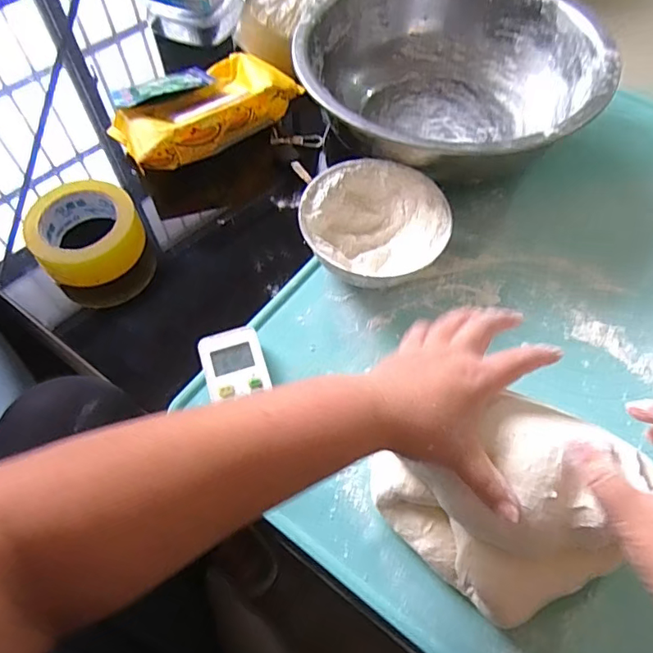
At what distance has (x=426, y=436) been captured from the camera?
30.6 cm

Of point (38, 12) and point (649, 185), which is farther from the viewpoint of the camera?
point (38, 12)

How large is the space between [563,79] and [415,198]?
0.270 meters

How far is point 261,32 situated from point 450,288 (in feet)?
1.394

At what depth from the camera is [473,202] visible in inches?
23.46

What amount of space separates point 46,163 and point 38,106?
0.275m

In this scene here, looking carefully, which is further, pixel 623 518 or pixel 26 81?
pixel 26 81

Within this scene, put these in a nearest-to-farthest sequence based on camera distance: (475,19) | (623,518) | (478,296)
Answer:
(623,518)
(478,296)
(475,19)

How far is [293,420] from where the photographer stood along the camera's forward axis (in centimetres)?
28.0

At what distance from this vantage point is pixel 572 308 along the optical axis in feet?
1.703

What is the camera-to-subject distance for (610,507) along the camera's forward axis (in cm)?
27.8

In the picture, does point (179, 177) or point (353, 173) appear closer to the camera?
point (353, 173)

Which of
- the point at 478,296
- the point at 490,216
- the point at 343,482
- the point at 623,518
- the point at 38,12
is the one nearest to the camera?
the point at 623,518

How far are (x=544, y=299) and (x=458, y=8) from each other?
16.42 inches

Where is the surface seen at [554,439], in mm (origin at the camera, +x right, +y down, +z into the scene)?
(144, 71, 327)

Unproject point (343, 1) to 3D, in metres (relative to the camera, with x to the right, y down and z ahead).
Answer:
(0.020, -0.393, 0.626)

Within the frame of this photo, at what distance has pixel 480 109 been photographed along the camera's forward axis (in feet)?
2.193

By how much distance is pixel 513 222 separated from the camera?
0.578 m

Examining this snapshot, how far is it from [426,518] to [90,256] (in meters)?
0.385

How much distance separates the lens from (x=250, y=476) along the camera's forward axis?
26.9 centimetres

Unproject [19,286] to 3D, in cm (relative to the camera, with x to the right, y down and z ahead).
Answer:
(-142.7, -18.5, 240.7)

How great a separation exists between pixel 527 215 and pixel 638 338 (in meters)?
0.176

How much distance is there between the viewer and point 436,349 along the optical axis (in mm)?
363
